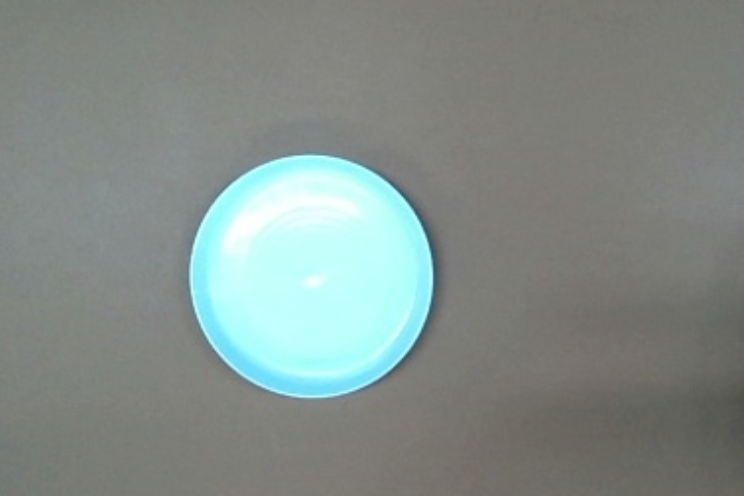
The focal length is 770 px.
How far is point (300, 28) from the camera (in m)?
0.59
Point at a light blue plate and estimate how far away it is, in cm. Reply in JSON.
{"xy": [311, 252], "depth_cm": 59.2}
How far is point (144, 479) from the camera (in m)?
0.61
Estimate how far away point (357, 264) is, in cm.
59.3
